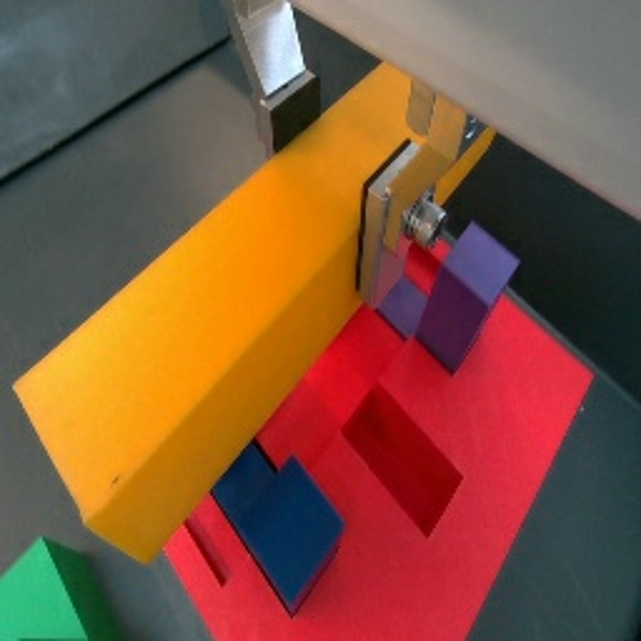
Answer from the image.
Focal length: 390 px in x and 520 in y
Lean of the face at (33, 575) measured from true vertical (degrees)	90°
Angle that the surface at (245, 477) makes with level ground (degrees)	2°
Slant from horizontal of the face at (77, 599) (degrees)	90°
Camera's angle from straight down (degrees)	32°
